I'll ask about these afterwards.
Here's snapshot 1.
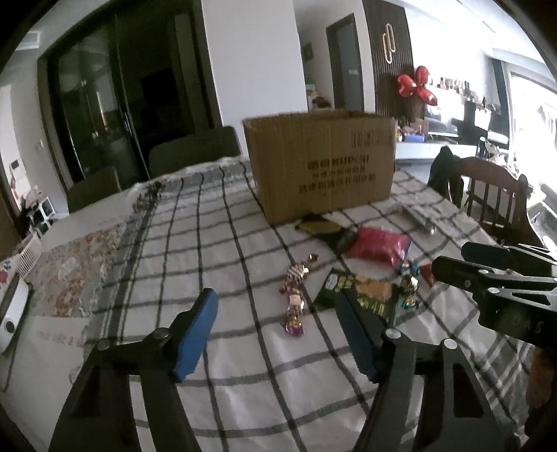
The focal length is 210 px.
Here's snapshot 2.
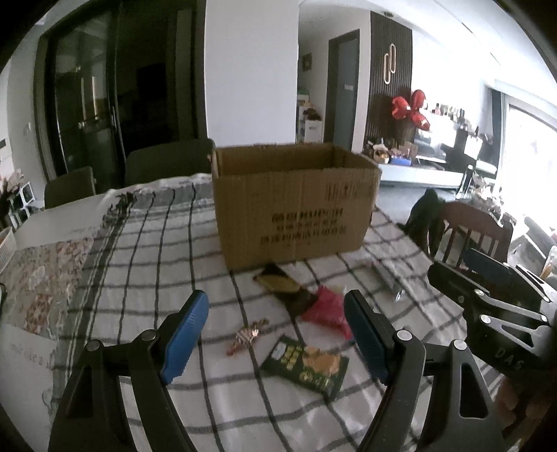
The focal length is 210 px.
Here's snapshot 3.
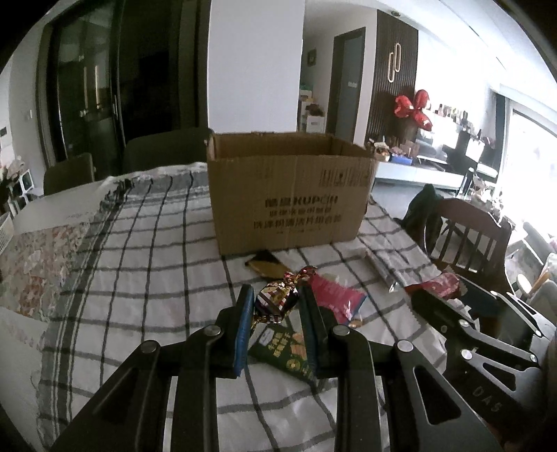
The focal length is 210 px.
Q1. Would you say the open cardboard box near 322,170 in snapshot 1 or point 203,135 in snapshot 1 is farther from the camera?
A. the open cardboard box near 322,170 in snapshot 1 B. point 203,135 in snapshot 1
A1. B

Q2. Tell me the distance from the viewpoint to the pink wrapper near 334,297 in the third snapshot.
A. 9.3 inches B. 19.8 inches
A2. A

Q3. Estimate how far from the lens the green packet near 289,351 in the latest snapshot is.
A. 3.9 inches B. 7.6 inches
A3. B

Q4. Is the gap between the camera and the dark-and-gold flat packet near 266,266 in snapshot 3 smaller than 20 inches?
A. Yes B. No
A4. A

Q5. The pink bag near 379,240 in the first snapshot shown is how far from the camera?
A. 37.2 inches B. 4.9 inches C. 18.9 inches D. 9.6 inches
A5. D

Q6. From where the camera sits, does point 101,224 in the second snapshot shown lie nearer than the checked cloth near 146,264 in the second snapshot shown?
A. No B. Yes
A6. A

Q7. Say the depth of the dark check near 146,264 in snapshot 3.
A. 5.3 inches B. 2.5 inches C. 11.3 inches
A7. C

